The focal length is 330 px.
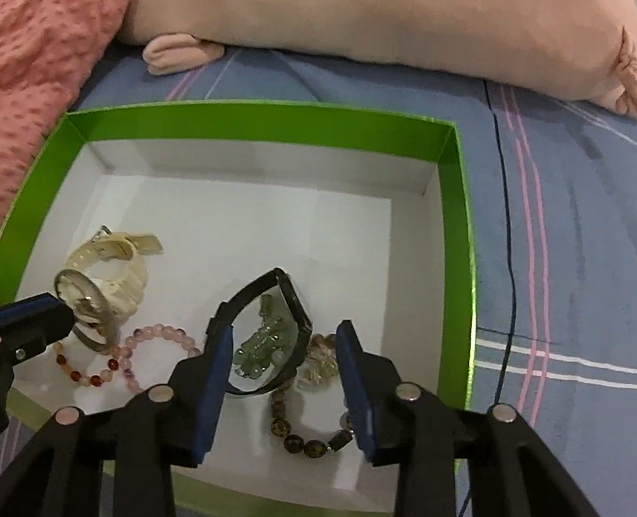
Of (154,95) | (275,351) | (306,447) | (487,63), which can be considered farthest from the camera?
(154,95)

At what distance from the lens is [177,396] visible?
0.244 feet

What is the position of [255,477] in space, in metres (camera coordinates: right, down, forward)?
(-0.033, 0.127, 0.159)

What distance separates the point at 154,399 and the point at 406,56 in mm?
325

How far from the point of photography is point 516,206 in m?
0.230

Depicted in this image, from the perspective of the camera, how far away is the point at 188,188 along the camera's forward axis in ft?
0.771

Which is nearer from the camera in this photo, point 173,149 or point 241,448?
point 241,448

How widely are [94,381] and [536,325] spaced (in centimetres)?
30.5

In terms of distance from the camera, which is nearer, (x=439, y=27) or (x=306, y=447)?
(x=306, y=447)

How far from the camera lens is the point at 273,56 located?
29.9 centimetres

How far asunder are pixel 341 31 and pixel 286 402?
0.982ft

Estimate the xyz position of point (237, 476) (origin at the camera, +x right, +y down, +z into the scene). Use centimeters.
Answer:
(-4.4, 12.8, 15.8)

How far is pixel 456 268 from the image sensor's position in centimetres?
15.0

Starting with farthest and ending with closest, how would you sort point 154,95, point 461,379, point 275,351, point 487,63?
point 154,95, point 487,63, point 275,351, point 461,379

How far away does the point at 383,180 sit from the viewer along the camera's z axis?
21.9cm

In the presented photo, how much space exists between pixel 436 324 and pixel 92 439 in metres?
0.157

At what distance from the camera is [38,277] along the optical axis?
0.182 metres

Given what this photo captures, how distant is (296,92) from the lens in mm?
277

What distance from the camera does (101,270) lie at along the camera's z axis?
209mm

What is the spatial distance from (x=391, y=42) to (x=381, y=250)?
0.196 meters

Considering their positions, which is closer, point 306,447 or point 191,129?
point 306,447

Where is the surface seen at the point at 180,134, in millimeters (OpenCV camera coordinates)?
(-92, -85, 200)

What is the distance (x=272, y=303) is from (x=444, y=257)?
0.343ft
